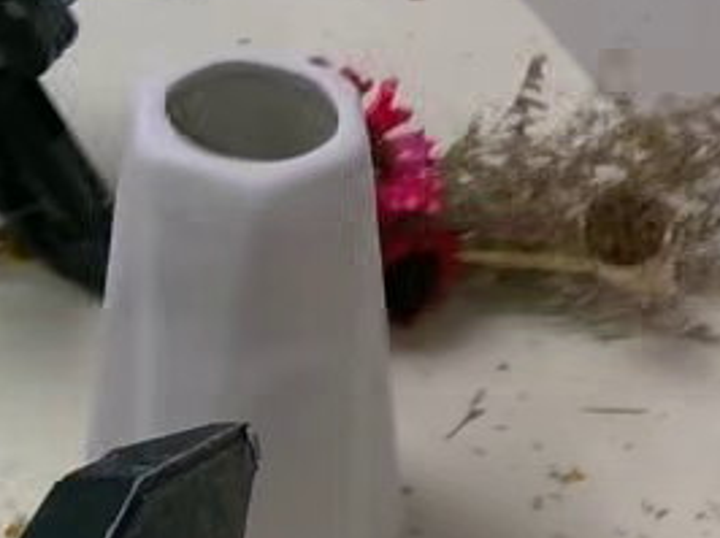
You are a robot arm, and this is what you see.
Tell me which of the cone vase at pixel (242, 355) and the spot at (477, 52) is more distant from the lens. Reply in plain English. Measured from the camera, the farther of the cone vase at pixel (242, 355) and the spot at (477, 52) is the spot at (477, 52).
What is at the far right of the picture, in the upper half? A bunch of dried plants
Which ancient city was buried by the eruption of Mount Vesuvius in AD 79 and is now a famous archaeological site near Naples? The city was Pompeii.
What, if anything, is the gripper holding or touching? Nothing clearly; its fingers are near the white vase
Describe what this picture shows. A tall white vase stands on a pale, debris-scattered surface between dark gripper parts, with pink and red flowers and dried plants lying behind it.
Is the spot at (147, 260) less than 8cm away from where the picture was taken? No.
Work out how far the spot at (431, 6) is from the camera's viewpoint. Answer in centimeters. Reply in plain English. The spot at (431, 6) lies at roughly 52.5cm from the camera.
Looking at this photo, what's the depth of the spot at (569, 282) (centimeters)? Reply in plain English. The z-distance from the camera to the spot at (569, 282) is 37.7cm.
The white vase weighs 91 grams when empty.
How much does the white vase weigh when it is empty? The white vase weighs 91 grams when empty.
